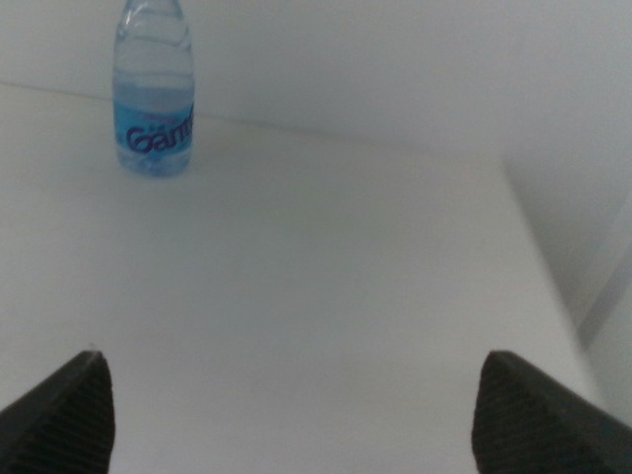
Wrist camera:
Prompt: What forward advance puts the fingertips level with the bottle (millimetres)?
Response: 376

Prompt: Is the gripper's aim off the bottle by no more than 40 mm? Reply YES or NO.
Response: NO

